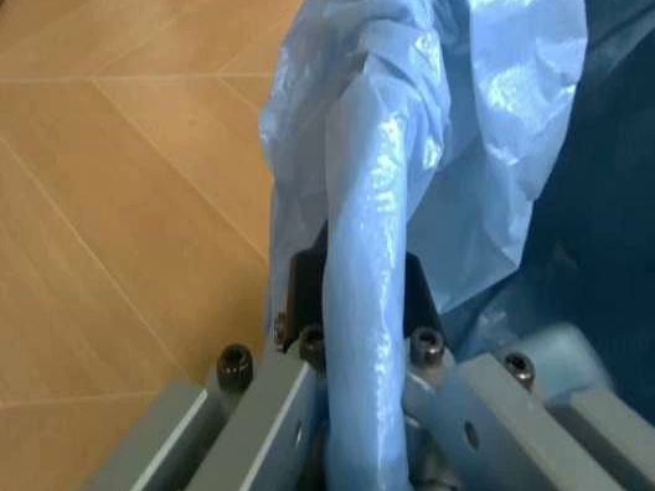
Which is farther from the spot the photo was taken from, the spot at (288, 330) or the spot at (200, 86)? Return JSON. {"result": "spot at (200, 86)"}
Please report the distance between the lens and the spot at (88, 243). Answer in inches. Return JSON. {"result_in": 19.2}
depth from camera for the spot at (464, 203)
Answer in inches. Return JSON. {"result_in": 5.5}
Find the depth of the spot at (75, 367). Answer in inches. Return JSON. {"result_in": 16.6}
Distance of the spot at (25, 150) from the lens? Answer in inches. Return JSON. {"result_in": 21.4}
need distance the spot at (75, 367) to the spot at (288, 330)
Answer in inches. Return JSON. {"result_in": 16.5}
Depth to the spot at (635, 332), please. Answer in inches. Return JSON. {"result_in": 8.2}
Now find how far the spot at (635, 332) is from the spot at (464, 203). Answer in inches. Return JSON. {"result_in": 5.4}
